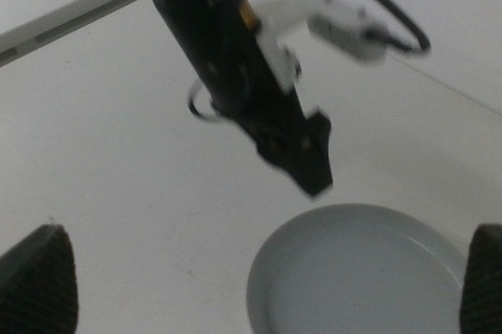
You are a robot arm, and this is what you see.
Say whether the bowl at <358, 279> is less than 30 in from the pincer tips. Return a boolean. -> true
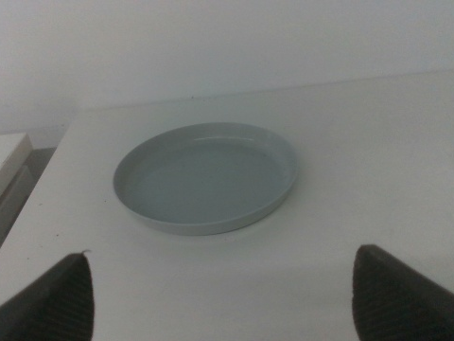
Say whether the grey-blue bowl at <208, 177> is less than 28 in from the pincer tips. Return a boolean. -> true
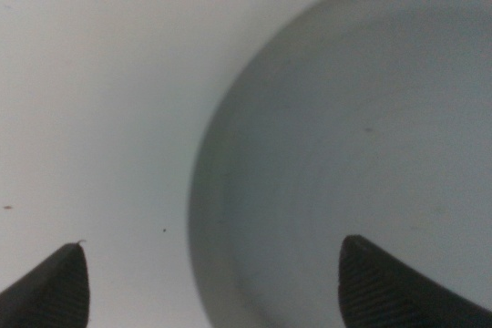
Say whether the grey-blue bowl at <346, 137> is less than 4 in from the pincer tips. Return a boolean. -> true
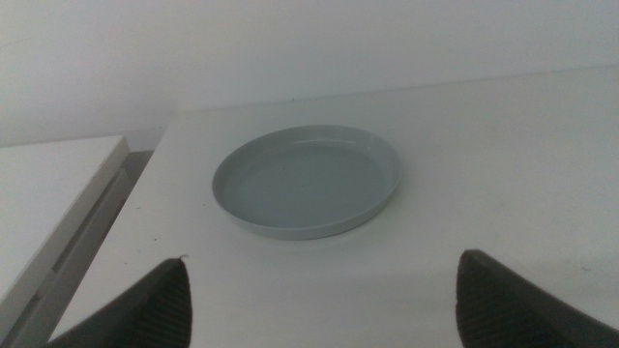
Say whether the grey-blue bowl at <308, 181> is less than 20 in from the pincer tips. Return a boolean. -> true
